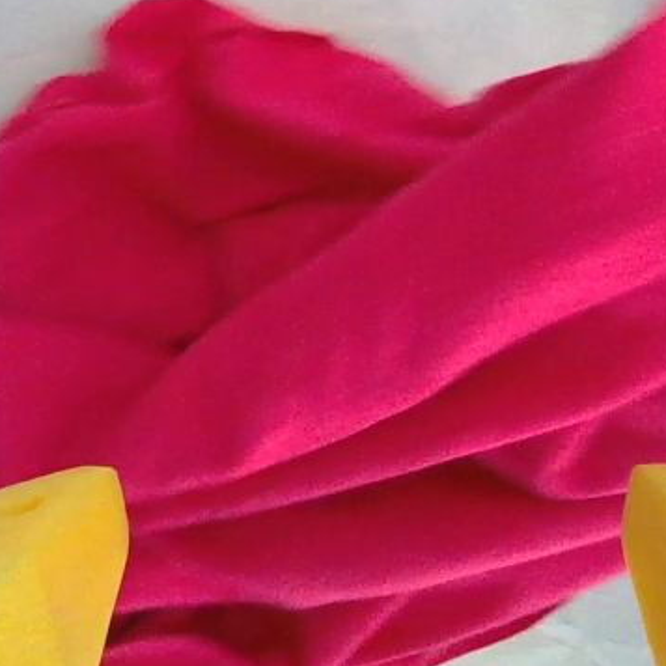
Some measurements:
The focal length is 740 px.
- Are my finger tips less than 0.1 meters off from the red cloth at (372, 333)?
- yep
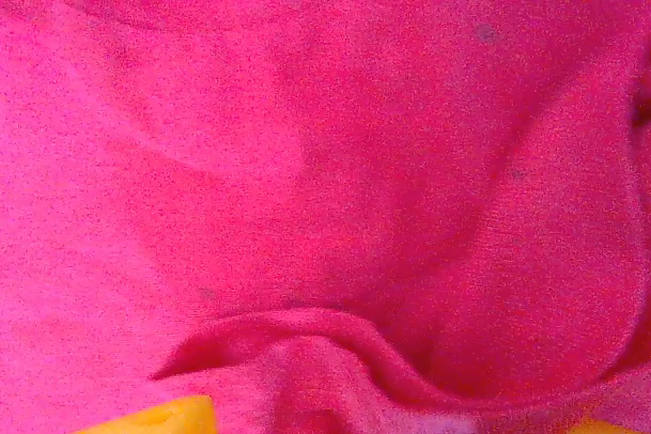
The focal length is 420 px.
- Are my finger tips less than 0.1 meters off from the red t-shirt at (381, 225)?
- yep
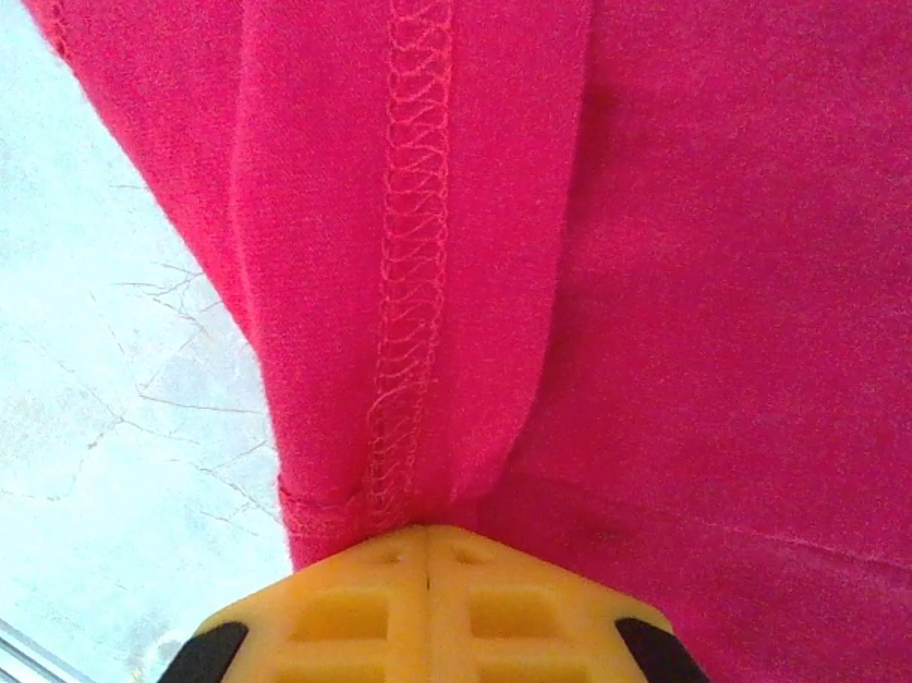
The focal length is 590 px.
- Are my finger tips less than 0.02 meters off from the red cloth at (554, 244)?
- nope
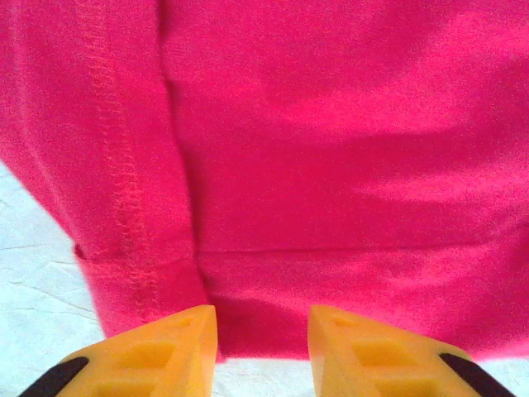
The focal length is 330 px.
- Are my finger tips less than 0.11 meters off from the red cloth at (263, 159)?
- yep
